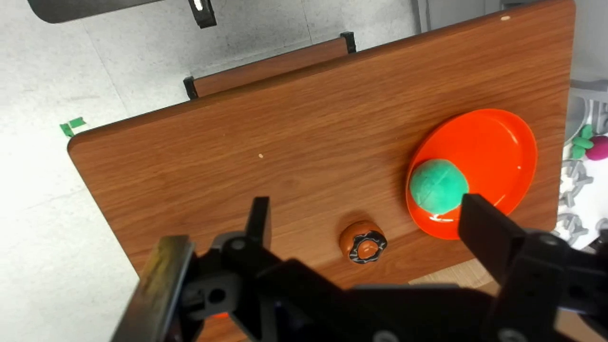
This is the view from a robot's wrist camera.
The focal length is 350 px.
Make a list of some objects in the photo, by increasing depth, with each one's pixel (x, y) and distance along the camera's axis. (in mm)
1. green ball: [437, 186]; 418 mm
2. brown toy donut: [364, 242]; 464 mm
3. orange oval plate: [495, 150]; 475 mm

